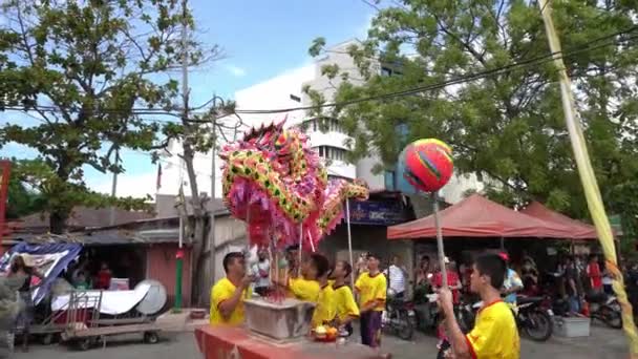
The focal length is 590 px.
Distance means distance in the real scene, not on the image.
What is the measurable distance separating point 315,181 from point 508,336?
2787 millimetres

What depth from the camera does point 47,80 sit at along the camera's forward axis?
14578 millimetres

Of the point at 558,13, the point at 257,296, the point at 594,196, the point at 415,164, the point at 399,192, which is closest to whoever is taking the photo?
the point at 415,164

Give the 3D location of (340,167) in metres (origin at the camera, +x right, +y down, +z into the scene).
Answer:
(1.55, -0.87, 42.22)

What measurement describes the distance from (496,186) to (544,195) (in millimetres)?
1268

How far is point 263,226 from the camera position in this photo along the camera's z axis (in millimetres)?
6117

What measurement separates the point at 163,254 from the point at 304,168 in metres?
12.6

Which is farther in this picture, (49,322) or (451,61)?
(451,61)

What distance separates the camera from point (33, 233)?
1919cm

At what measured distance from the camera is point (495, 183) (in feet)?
51.5

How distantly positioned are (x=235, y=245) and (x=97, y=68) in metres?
6.08

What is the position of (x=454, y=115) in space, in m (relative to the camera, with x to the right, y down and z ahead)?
(3.24, -1.51, 13.97)

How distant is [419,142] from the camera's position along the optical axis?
464 cm

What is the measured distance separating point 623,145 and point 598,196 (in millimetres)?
10788

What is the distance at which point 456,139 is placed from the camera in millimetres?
14633

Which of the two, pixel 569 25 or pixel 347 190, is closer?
pixel 347 190

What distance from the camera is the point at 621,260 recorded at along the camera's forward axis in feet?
50.0

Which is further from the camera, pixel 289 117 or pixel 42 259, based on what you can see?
pixel 42 259

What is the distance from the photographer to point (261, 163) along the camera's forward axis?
541 centimetres

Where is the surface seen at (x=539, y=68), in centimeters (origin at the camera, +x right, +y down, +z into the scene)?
(530, -266, 1406)

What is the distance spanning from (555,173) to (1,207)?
39.7ft

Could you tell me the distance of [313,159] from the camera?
6000 mm

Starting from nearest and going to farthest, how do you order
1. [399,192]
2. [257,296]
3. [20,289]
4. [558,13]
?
[257,296] → [20,289] → [558,13] → [399,192]
